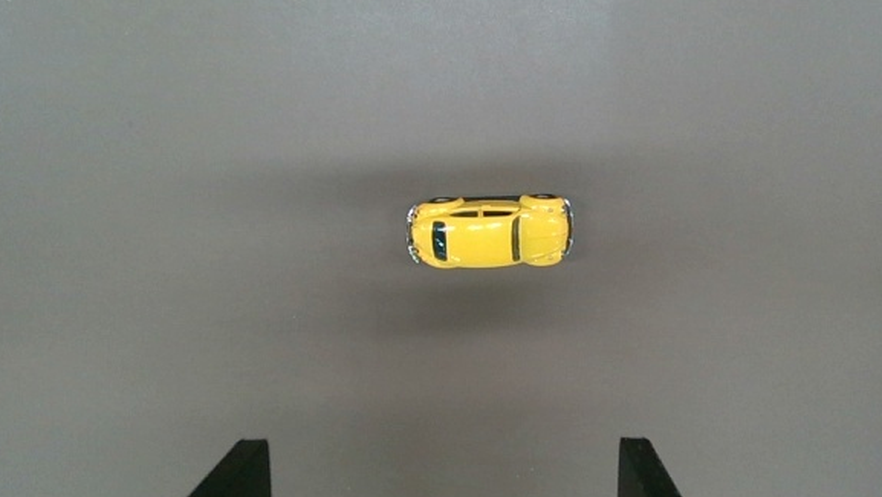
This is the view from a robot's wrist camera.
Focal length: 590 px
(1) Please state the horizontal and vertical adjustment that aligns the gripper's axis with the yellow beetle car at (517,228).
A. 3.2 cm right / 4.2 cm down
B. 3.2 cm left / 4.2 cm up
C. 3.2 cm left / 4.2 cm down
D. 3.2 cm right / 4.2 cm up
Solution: D. 3.2 cm right / 4.2 cm up
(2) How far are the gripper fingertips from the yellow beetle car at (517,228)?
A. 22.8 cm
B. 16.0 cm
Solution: A. 22.8 cm
